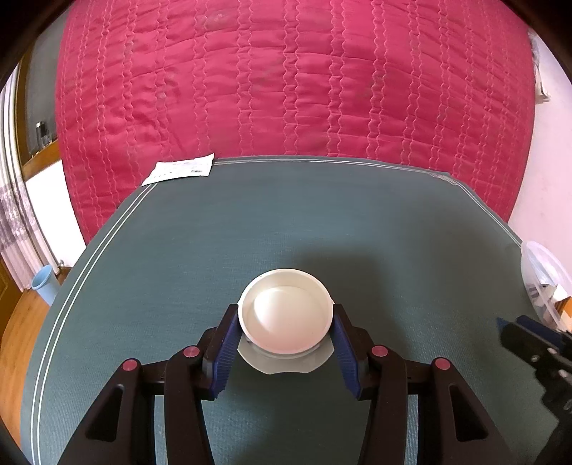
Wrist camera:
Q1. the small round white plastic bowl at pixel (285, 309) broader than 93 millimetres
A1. no

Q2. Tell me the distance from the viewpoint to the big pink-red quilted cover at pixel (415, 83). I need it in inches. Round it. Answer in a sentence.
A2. The big pink-red quilted cover at pixel (415, 83) appears at a camera distance of 14 inches.

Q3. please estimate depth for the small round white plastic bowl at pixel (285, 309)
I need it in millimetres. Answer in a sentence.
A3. The z-distance from the camera to the small round white plastic bowl at pixel (285, 309) is 113 millimetres.

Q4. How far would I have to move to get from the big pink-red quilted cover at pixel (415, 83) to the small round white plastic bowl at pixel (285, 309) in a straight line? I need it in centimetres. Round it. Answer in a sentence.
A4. The small round white plastic bowl at pixel (285, 309) lies at a distance from the big pink-red quilted cover at pixel (415, 83) of about 58 centimetres.

